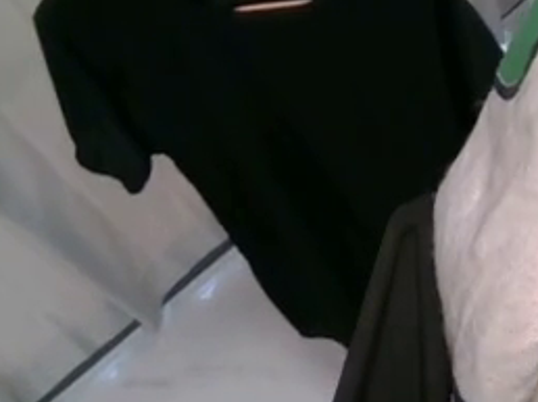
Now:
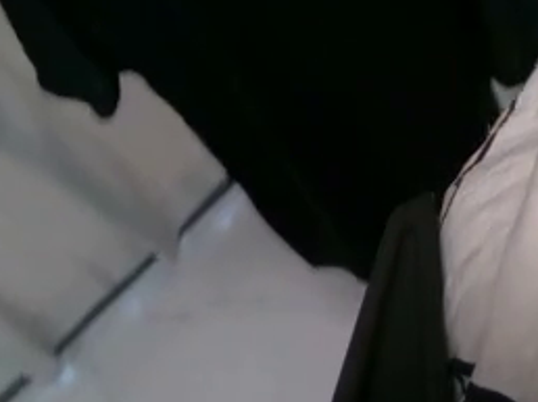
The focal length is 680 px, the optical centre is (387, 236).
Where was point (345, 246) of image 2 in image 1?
[336, 317]
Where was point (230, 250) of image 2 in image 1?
[213, 320]
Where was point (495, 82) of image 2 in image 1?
hidden
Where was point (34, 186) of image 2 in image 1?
[28, 250]
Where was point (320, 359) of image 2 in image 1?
out of view
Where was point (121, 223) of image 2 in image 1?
[108, 290]
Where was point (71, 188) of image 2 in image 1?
[64, 254]
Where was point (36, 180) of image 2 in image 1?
[31, 244]
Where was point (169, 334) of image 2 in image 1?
[147, 401]
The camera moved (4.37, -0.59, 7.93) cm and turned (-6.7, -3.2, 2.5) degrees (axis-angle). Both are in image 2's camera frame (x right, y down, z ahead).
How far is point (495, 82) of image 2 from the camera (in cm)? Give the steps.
Same point in image 1: hidden, so can't triangulate
Estimated depth ≈ 64.2 cm
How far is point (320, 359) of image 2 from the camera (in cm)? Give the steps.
Same point in image 1: out of view, so can't triangulate
Estimated depth ≈ 133.6 cm
